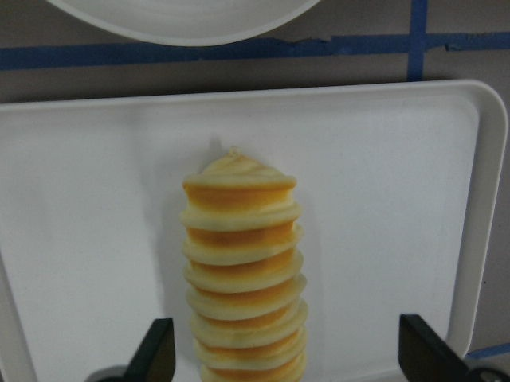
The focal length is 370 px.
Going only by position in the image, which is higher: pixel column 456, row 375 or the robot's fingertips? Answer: the robot's fingertips
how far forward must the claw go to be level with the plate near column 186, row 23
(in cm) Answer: 2.5
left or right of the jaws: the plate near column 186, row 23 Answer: left
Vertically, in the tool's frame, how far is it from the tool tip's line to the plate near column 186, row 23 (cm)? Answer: up: 13.3
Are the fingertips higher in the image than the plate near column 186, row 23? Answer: no
